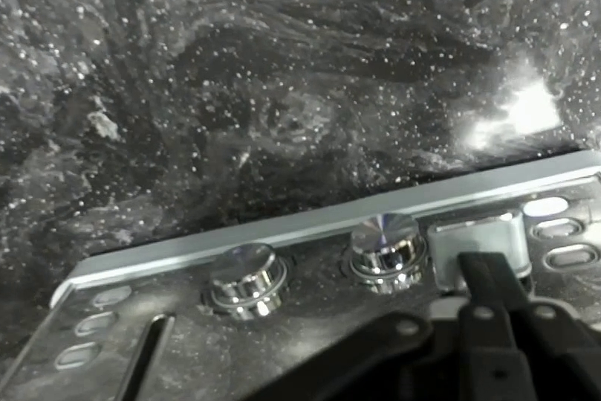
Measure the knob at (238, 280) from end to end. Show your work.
True span ≈ 2.8 cm
Opposite edges: (209, 280), (284, 280)
Span in pixels = 284 − 209 = 75 px
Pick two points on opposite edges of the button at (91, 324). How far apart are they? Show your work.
True span ≈ 1.7 cm
Opposite edges: (75, 329), (117, 317)
Span in pixels = √((117 − 75)² + (329 − 317)²) = 44 px
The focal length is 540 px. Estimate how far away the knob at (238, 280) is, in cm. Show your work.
Distance from the camera = focal length × true span / span in pixels = 540 × 2.8 / 75 = 20.2 cm
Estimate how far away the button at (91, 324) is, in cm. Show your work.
Distance from the camera = focal length × true span / span in pixels = 540 × 1.7 / 44 = 20.9 cm
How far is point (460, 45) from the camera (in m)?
0.22
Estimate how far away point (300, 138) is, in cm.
24.0
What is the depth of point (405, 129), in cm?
24.1
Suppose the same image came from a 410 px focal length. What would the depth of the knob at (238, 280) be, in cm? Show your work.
Distance from the camera = focal length × true span / span in pixels = 410 × 2.8 / 75 = 15.3 cm
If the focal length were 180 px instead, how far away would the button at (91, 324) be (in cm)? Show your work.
Distance from the camera = focal length × true span / span in pixels = 180 × 1.7 / 44 = 7.0 cm
